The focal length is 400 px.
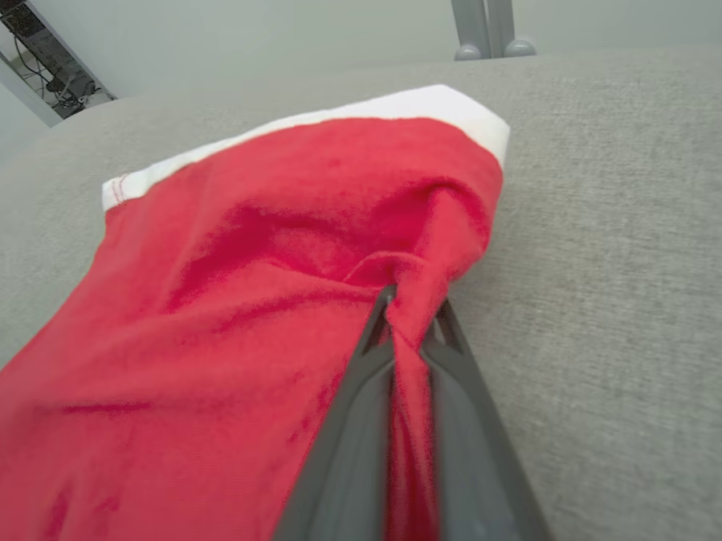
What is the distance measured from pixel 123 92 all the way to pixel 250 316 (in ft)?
3.85

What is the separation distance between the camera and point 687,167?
133 mm

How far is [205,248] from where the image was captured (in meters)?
0.13

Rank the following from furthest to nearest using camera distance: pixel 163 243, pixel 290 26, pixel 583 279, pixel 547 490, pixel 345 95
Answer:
pixel 290 26 > pixel 345 95 > pixel 163 243 > pixel 583 279 > pixel 547 490

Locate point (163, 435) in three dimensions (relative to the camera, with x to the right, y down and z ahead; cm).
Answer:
(-5.5, 4.7, 11.6)

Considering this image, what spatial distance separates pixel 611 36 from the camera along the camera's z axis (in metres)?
0.42

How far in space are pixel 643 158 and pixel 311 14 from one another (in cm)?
60.2

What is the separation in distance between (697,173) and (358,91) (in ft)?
0.67

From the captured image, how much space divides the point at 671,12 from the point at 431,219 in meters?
0.49

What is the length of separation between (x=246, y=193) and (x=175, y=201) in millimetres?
49

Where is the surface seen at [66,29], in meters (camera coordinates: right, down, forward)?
(-0.680, -0.557, 0.926)

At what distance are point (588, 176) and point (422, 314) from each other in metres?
0.11

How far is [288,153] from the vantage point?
0.12 metres

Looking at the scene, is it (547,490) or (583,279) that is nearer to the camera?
(547,490)

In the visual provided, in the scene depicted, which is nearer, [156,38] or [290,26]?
[290,26]

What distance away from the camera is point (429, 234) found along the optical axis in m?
0.10

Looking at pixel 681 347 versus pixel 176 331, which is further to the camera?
pixel 176 331

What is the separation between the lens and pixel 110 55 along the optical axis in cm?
93.5

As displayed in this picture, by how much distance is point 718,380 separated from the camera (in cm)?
9.2

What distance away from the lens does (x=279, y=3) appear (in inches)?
23.87

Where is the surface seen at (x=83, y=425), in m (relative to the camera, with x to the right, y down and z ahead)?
(-0.083, 0.046, 0.124)

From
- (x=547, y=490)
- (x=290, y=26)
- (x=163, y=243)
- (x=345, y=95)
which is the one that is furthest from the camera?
(x=290, y=26)

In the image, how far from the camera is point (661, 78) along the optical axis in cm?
17.2
